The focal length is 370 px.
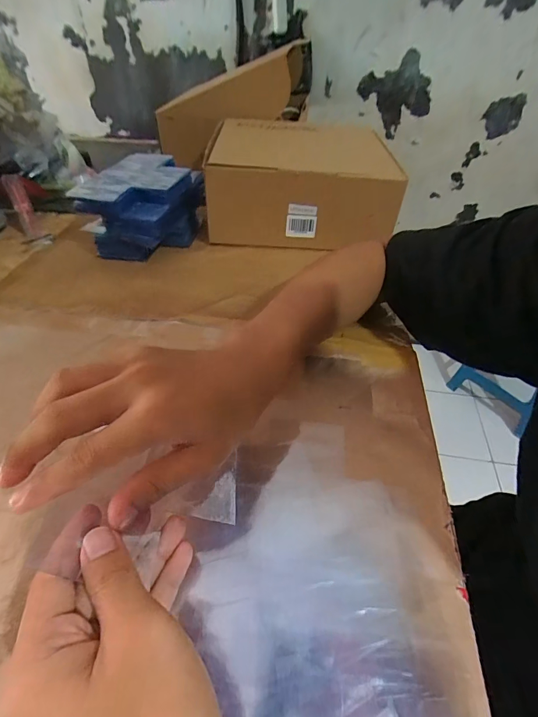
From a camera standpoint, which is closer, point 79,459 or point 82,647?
point 82,647

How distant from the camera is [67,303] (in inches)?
17.13

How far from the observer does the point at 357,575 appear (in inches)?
8.85

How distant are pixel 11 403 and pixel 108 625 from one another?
0.814 feet

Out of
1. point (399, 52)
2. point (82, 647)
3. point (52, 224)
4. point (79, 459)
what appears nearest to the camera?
point (82, 647)

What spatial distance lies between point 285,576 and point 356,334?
25.2 centimetres

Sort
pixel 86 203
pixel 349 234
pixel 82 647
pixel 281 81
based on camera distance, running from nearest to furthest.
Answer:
pixel 82 647 < pixel 86 203 < pixel 349 234 < pixel 281 81

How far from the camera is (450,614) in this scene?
8.55 inches

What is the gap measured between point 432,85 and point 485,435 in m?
1.261

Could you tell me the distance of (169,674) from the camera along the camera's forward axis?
0.451 ft

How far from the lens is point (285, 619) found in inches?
8.06

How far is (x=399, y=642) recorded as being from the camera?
0.203 metres

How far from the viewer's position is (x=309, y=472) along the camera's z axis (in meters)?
0.279

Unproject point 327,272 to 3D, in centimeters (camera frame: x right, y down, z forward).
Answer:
(5.5, -8.1, 35.1)

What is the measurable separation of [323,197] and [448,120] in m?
1.174

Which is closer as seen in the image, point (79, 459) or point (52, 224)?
point (79, 459)

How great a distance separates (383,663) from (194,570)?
11.4cm

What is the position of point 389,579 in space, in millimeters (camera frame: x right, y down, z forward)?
(74, 135, 226)

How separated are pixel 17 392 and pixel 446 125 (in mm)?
1566

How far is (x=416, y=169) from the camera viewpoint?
1.397 m

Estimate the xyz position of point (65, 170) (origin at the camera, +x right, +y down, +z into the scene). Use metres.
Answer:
(-0.360, -0.333, 0.656)

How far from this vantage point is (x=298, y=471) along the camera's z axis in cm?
28.1

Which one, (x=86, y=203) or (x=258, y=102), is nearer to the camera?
(x=86, y=203)
